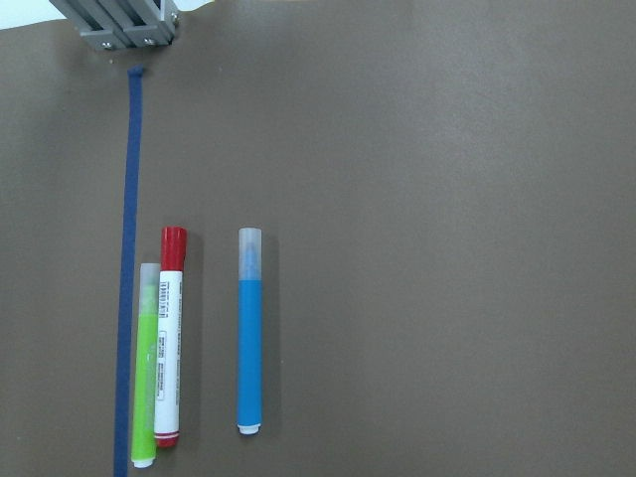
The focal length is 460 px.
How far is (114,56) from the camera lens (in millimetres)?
356

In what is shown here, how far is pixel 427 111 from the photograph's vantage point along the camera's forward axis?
0.32m

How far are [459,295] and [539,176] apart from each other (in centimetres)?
9.7

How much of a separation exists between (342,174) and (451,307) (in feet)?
0.38

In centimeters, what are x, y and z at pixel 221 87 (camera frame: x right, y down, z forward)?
(-7.3, -11.2, 34.5)

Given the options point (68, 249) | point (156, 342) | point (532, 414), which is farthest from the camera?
point (68, 249)

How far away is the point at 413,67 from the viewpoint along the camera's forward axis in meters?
0.33

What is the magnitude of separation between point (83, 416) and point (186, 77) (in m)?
0.26

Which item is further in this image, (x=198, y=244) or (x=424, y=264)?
(x=198, y=244)

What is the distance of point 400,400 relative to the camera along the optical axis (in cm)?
29.5

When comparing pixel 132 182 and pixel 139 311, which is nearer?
pixel 139 311

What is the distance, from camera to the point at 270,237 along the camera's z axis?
0.32 meters

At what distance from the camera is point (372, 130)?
32.6cm

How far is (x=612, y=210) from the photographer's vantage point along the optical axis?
0.981 feet

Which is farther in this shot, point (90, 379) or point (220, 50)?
point (220, 50)

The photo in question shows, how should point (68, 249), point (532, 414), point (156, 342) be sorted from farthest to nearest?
point (68, 249) > point (156, 342) > point (532, 414)

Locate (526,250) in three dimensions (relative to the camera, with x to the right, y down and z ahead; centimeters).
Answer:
(13.7, 0.9, 30.1)

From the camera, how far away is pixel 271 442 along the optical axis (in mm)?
300

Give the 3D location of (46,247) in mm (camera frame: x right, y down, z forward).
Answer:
(-203, 8, 341)

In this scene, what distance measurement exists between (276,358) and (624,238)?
9.45 inches

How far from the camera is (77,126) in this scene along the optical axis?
1.160 ft

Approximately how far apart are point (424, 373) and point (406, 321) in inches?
1.36
